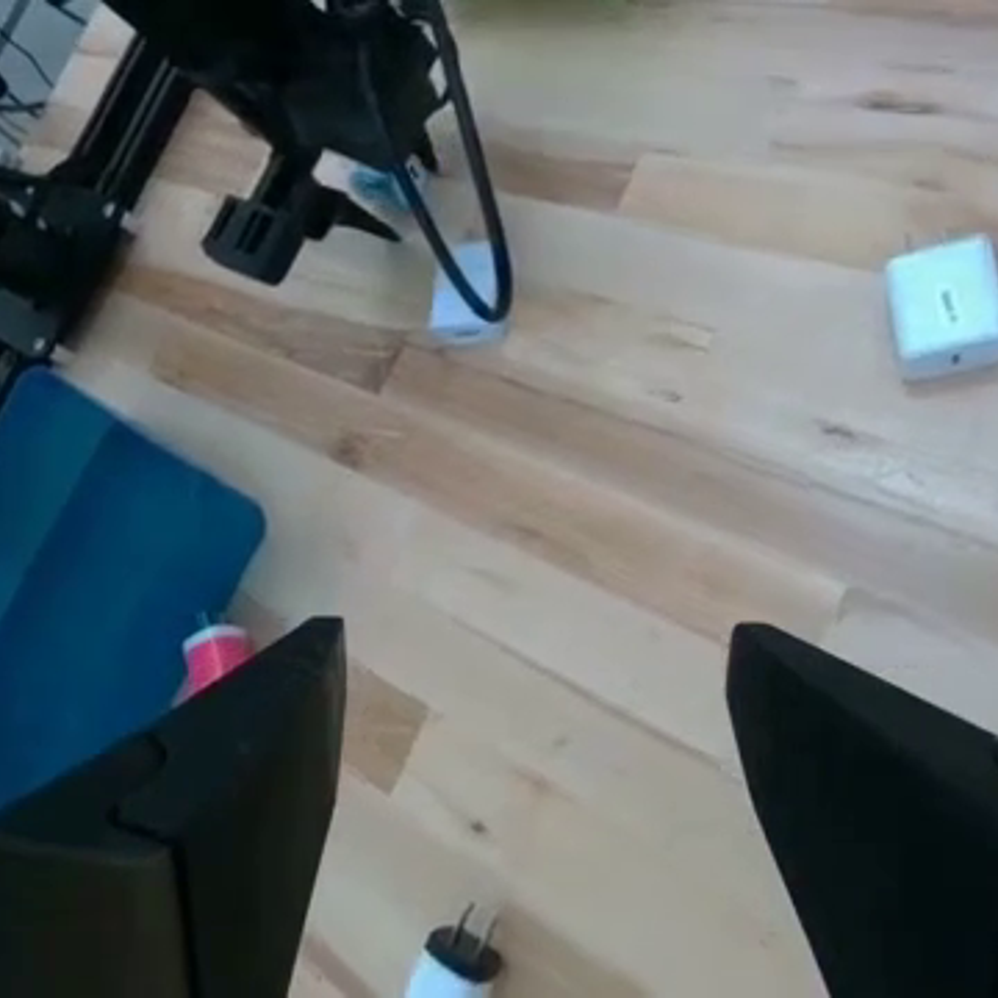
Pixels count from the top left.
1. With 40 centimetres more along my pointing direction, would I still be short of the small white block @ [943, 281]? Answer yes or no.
No.
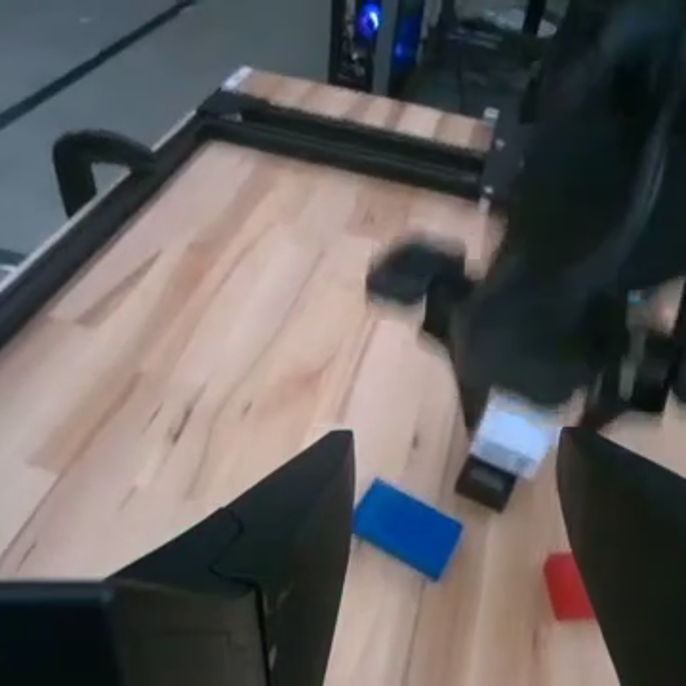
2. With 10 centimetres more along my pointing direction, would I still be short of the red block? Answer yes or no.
Yes.
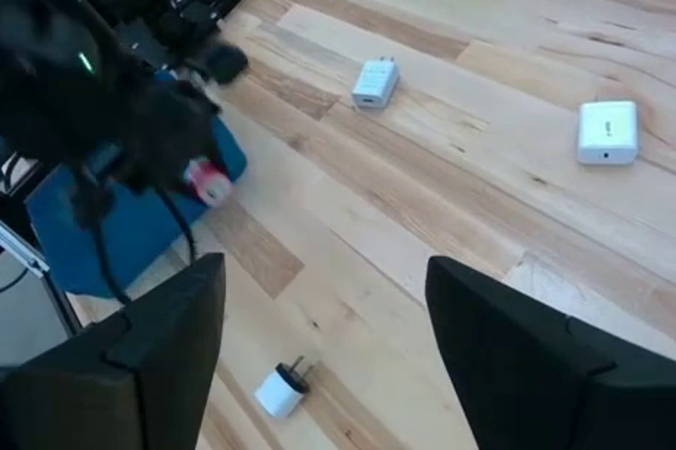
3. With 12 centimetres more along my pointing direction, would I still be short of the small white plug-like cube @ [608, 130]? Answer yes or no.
Yes.
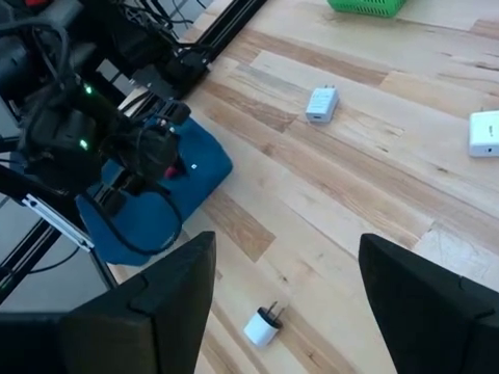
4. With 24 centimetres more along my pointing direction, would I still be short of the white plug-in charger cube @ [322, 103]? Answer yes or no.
Yes.
